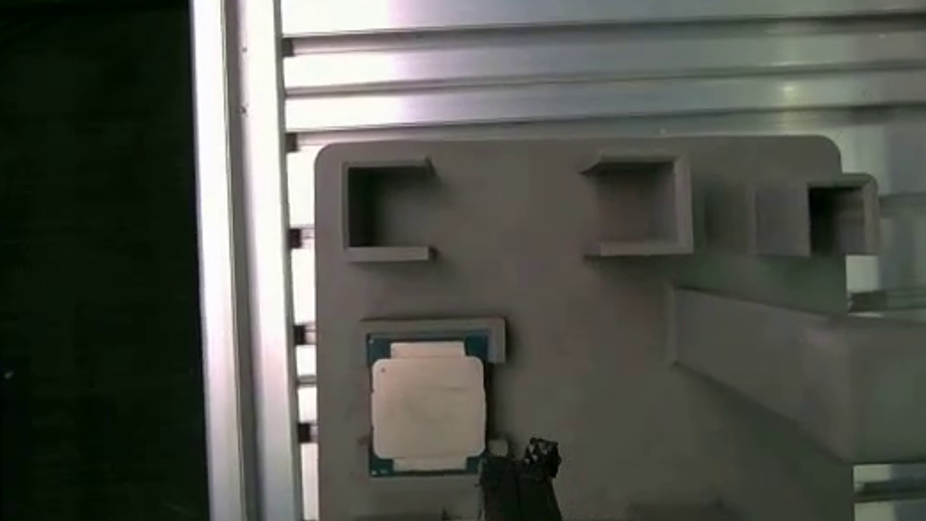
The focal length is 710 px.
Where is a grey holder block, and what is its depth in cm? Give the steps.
Pixel: (846, 379)
Edge pixels: (807, 432), (824, 315)
Apparent size = sqrt((824 - 807)^2 + (432 - 315)^2) = 118 px
Actual size ≈ 2.7 cm
Distance = focal length * actual size / apparent size = 710 * 2.7 / 118 = 16.2 cm
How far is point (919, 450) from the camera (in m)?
0.148
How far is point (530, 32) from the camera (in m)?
0.298
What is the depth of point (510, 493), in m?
0.142
